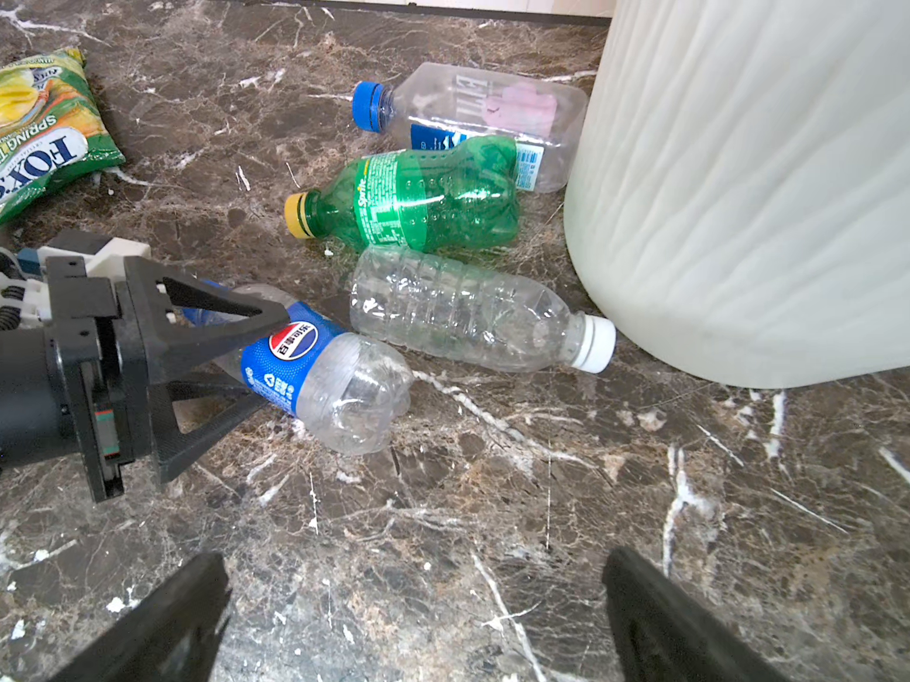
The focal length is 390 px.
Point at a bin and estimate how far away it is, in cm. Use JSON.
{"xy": [765, 182], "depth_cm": 12.5}
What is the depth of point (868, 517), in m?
0.216
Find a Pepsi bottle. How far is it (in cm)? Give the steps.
Pixel: (316, 376)
Opposite edges: (287, 412), (334, 322)
Size in pixels = sqrt((334 - 287)**2 + (412 - 322)**2) = 102 px
Actual size ~ 5.2 cm
Depth = focal length * actual size / size in pixels = 390 * 5.2 / 102 = 19.9 cm
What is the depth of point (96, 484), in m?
0.190
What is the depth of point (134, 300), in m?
0.175
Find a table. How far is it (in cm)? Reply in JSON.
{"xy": [461, 516], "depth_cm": 23.7}
